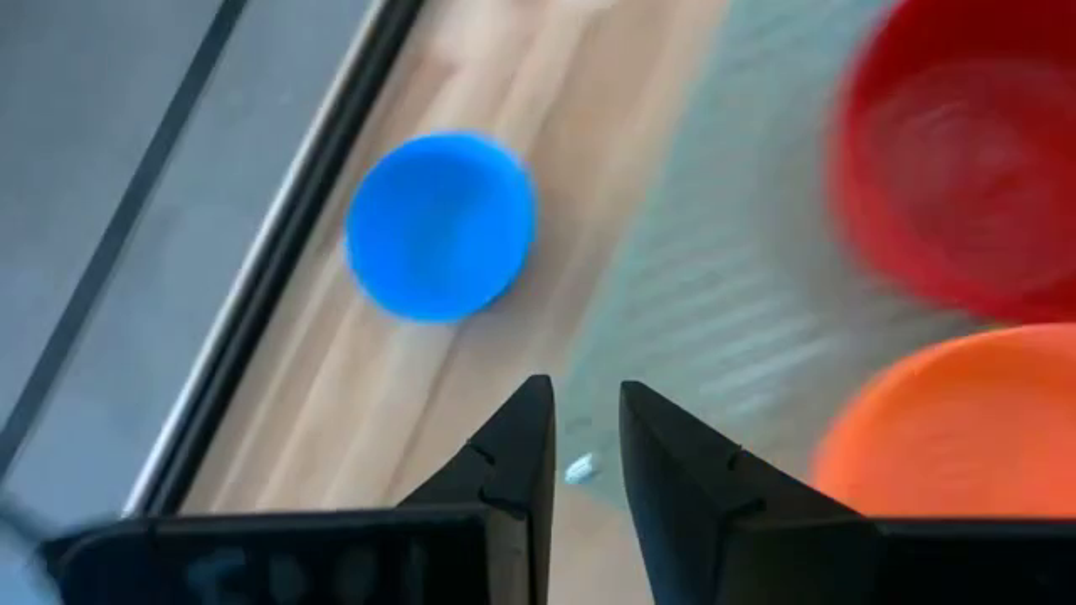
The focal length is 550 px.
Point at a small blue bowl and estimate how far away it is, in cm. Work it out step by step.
Position in the image: (439, 227)
Endpoints: (345, 227), (533, 227)
Size in pixels = 533 − 345 = 188 px
Physical size ≈ 12.2 cm
Depth = focal length × physical size / size in pixels = 550 × 12.2 / 188 = 35.7 cm
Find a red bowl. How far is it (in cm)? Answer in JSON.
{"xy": [954, 125], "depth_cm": 20.1}
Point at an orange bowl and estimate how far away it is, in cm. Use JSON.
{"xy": [950, 439], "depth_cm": 15.9}
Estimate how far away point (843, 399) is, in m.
0.204
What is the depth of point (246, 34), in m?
1.511
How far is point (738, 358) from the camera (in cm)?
21.2
